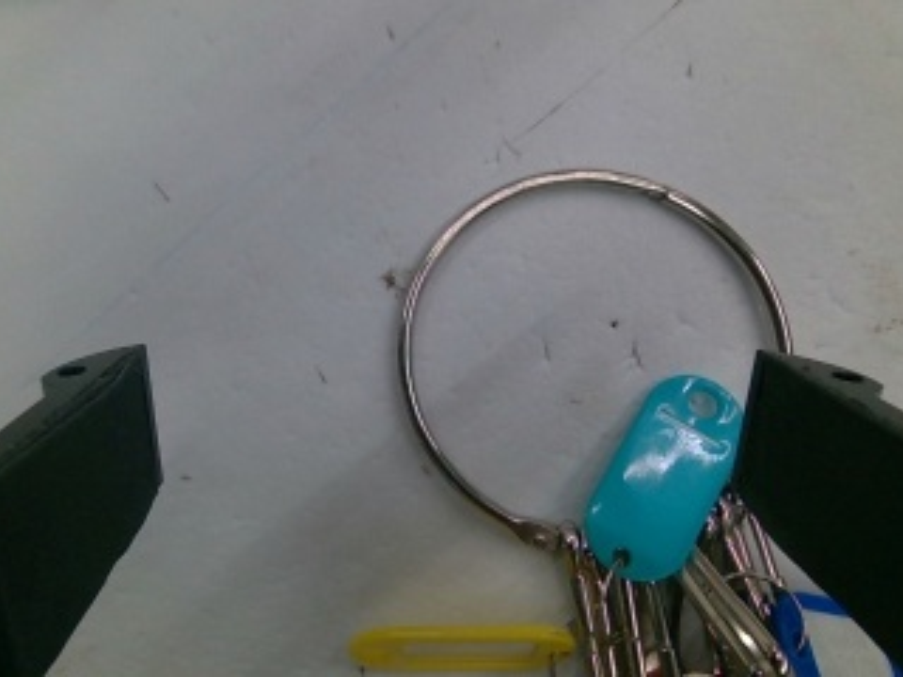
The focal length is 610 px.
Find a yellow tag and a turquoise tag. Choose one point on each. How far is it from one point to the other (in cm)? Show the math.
Yellow tag: pixel (464, 644), depth ≈ 13.4 cm
Turquoise tag: pixel (664, 475), depth ≈ 12.8 cm
Difference across the image ≈ 5.7 cm
Depth difference = 13.4 - 12.8 = 0.6 cm
Distance = sqrt(difference across the image^2 + depth difference^2) = sqrt(5.7^2 + 0.6^2) = 5.7 cm
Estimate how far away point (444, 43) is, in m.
0.14
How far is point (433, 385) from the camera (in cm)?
14.0
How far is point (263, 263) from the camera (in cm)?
14.0
